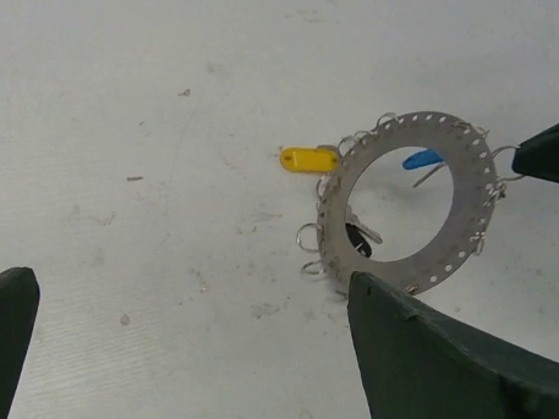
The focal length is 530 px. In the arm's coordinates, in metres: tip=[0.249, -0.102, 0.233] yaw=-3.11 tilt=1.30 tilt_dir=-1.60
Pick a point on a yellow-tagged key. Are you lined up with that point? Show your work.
Yellow-tagged key: at (300, 159)
Where the gripper would land if lowered straight down: (138, 376)
Error right in the picture ≈ 0.123 m
Error up in the picture ≈ 0.176 m
Picture right, in the arm's axes = (cos(yaw), sin(yaw)) = (cos(-3.11), sin(-3.11)) = (-1.000, -0.032)
Picture up, in the arm's axes = (-sin(yaw), cos(yaw)) = (0.032, -1.000)
Move = error right × picture right + error up × picture up = 0.123 × (-1.000, -0.032) + 0.176 × (0.032, -1.000) = (-0.117, -0.180) m
Target = tip + move = (0.249, -0.102) + (-0.117, -0.180) = (0.132, -0.282) m
Length of the move = √((-0.117)² + (-0.180)²) = 0.215 m
Lined up (within 0.02 m)? 0.215 ≥ 0.02, so no
